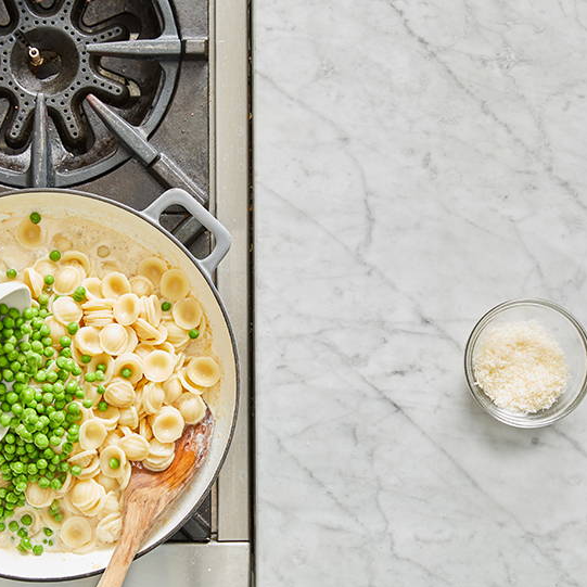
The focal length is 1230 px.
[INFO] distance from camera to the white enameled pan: 39 inches.
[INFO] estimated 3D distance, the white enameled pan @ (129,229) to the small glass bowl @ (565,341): 14 inches.
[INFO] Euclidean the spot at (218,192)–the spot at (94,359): 7 inches.
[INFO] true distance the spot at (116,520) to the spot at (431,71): 18 inches.
